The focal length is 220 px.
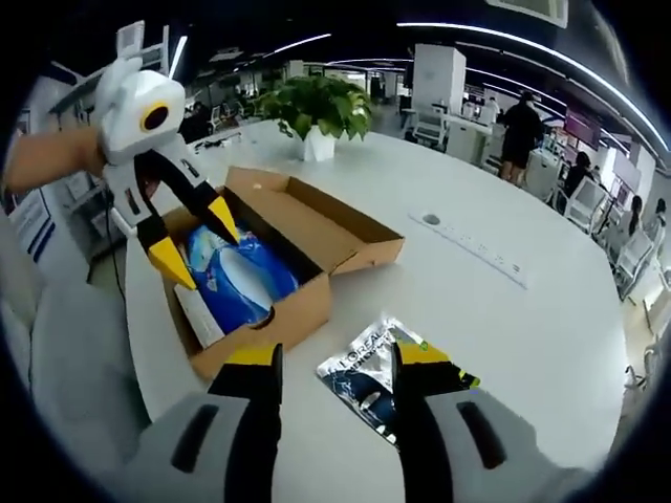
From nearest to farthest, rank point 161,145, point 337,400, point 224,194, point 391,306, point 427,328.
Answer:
1. point 161,145
2. point 337,400
3. point 427,328
4. point 391,306
5. point 224,194

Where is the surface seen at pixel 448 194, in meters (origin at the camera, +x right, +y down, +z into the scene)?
(0.308, -0.146, 0.539)

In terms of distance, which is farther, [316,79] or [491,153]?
[491,153]

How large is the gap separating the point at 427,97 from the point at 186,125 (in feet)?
16.452

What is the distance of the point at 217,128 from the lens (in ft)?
13.782

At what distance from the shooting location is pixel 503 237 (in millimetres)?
400

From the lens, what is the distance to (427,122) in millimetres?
2640

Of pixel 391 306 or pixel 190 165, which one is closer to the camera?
pixel 190 165

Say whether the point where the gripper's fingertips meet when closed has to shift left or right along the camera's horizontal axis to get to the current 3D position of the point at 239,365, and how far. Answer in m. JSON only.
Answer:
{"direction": "left", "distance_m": 0.051}

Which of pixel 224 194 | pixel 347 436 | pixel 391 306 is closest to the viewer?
pixel 347 436

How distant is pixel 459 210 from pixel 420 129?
2.931m

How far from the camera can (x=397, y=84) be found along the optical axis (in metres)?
4.527

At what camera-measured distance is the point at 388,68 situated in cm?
448.8

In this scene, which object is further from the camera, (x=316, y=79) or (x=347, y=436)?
(x=316, y=79)

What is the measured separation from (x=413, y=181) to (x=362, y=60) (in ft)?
21.669

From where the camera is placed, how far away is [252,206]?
0.303 meters

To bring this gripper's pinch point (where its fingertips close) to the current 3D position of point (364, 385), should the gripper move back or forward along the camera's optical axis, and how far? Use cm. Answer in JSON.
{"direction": "forward", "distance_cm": 7.4}

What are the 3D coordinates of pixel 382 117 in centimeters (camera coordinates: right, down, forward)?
(111.4, -313.1, 458.9)

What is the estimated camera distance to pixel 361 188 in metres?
0.545

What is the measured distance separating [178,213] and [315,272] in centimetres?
28.9

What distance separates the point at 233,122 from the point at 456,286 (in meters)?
5.808

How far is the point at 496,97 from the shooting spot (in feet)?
12.243

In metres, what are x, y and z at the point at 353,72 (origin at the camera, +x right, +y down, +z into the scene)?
(0.517, -5.044, 4.888)

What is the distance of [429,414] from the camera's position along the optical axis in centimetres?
4.7

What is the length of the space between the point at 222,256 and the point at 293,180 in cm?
28.0

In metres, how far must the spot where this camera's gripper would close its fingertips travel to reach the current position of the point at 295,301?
0.083

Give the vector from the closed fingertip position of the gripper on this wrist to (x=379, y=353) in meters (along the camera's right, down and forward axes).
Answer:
(0.038, 0.067, 0.103)
